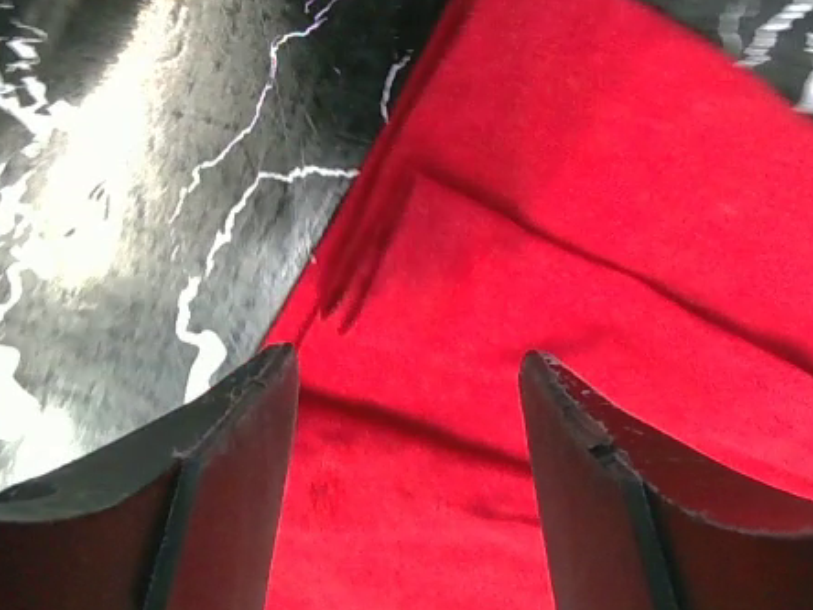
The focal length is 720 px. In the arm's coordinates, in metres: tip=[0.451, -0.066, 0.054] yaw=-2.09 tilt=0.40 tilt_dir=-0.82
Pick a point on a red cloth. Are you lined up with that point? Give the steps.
Red cloth: at (585, 191)
Going straight down, the gripper lands at: (395, 298)
Gap right in the image ≈ 0.046 m
Gap up in the image ≈ 0.025 m
Image right, in the arm's axes = (cos(yaw), sin(yaw)) = (cos(-2.09), sin(-2.09)) = (-0.496, -0.868)
Image up, in the arm's axes = (-sin(yaw), cos(yaw)) = (0.868, -0.496)
Move = gap right × image right + gap up × image up = 0.046 × (-0.496, -0.868) + 0.025 × (0.868, -0.496) = (-0.001, -0.052) m
New position = tip + move = (0.451, -0.066) + (-0.001, -0.052) = (0.450, -0.118) m
Length of the move = √((-0.001)² + (-0.052)²) = 0.052 m
Lined up (within 0.02 m)? 0.052 ≥ 0.02, so no
